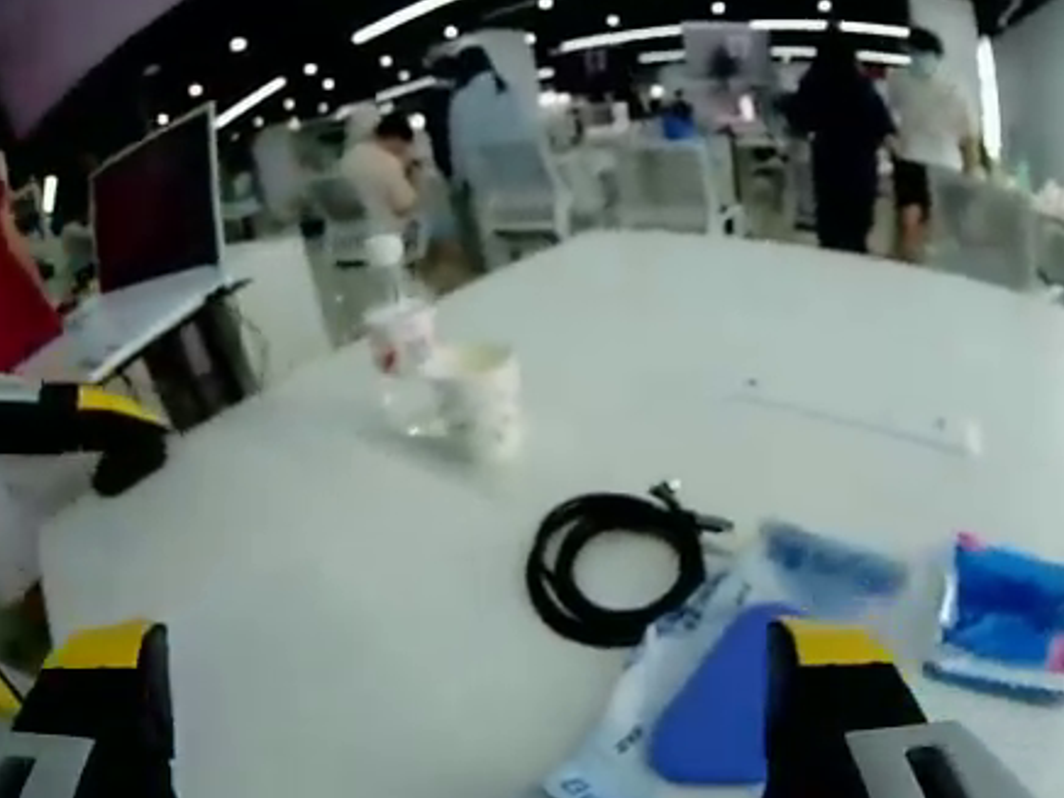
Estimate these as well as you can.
- Check whether the width of the paper cup at pixel <472, 379> is under 4 centimeters.
- no
- closer one? the monitor at pixel <157, 189> / the paper cup at pixel <472, 379>
Reply in plain English.
- Checking the monitor at pixel <157, 189> against the paper cup at pixel <472, 379>, the one with less depth is the paper cup.
- The bottle — depth? Reply in plain English.
- The distance between the lens and the bottle is 41.3 centimeters.
- how long is the paper cup at pixel <472, 379> actually, not in the image
Reply in plain English.
- At its longest, the paper cup at pixel <472, 379> measures roughly 9.4 centimeters.
- Length of the straight line joining the paper cup at pixel <472, 379> and the bottle at pixel <396, 318>? Reply in plain English.
- The 3D distance between the paper cup at pixel <472, 379> and the bottle at pixel <396, 318> comes to 8.9 centimeters.
